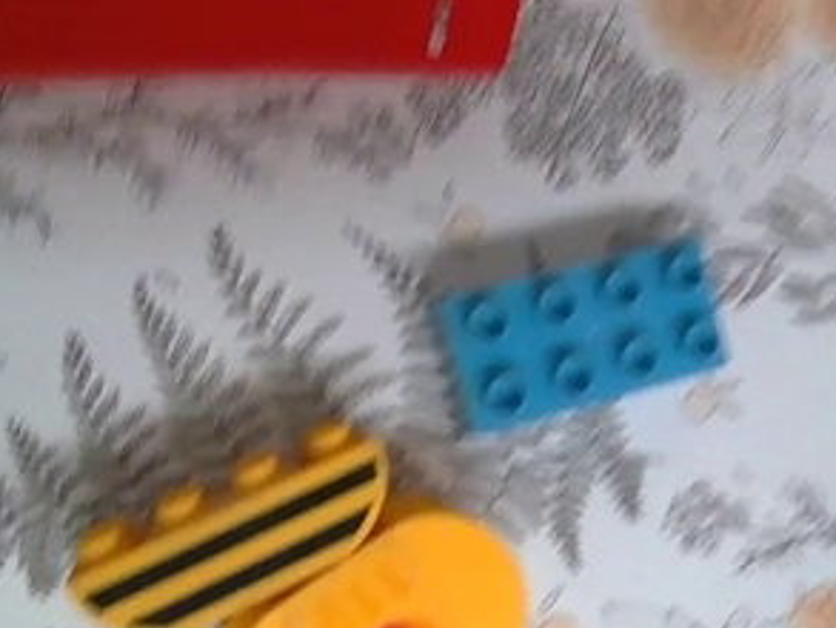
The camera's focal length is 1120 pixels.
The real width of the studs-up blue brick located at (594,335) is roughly 3 cm.
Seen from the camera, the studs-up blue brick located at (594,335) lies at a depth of 25 cm.
